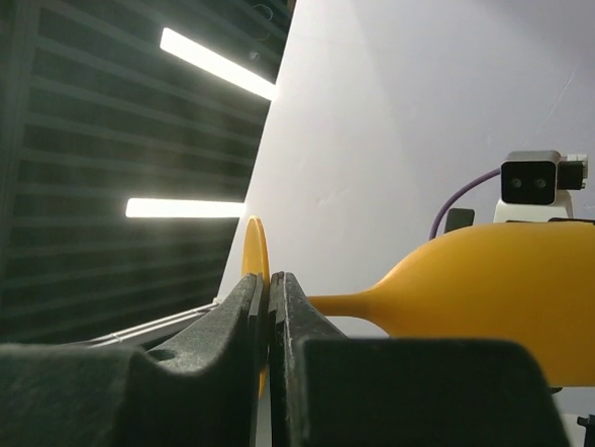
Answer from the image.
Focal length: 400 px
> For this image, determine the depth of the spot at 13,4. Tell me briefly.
The depth is 1.798 metres.
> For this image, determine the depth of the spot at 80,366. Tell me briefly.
The depth is 0.032 metres.
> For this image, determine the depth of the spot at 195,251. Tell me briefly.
The depth is 3.060 metres.
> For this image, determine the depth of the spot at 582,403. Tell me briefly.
The depth is 0.712 metres.
